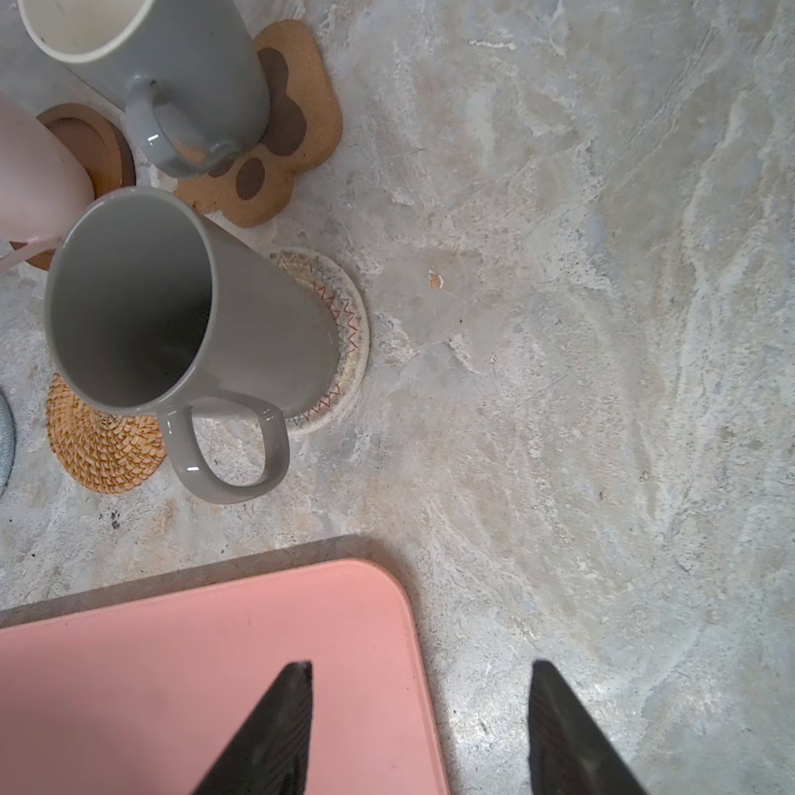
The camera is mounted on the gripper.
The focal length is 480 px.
Query: What about the woven coaster @ (109, 449), within 0.7 m of the jaw tips? (yes/no)
Result: yes
Query: Which way, and how far, should the hand shift sideways to be centered on the tall grey cup @ (223, 313)? Answer in m. Leave out the unit. Positive means right.
Result: -0.06
Query: How deep is the tall grey cup @ (223, 313) relative to the fingertips, in the gripper's pointing direction? Answer in m. Leave out the unit.
Result: 0.11
